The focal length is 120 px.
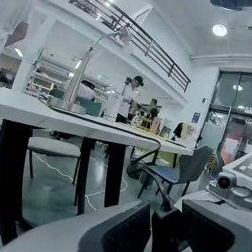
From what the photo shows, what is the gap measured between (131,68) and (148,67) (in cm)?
52.0

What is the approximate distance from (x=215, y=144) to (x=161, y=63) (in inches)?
143.02

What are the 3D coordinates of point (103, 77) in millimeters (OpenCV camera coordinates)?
(-628, -1248, 3294)

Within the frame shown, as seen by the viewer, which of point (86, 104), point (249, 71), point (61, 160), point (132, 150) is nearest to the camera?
point (86, 104)

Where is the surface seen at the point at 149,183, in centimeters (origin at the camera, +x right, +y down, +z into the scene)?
(31.3, 83.9, 167.6)

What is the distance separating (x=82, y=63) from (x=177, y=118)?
5241mm

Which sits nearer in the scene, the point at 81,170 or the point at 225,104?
the point at 81,170

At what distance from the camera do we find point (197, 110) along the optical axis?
14.491ft

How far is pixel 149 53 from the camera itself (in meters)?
3.85

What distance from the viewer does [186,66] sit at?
4.87 metres

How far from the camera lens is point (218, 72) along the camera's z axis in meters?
4.12

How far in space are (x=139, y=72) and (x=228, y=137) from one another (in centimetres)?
384.3

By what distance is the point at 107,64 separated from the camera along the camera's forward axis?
406.2 centimetres

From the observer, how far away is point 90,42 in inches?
119.79

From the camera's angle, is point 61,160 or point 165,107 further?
point 165,107

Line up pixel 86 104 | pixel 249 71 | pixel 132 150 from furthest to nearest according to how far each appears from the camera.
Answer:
pixel 249 71, pixel 132 150, pixel 86 104

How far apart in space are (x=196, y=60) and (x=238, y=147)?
4.29m

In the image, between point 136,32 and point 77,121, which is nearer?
point 77,121

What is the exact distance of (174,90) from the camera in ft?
14.57

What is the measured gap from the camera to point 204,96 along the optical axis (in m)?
4.33

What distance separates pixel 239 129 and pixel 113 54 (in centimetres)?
469.5

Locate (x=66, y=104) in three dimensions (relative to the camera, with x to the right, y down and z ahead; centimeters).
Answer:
(-20.1, -7.2, 42.5)

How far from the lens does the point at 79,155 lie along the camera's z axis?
3.215 feet
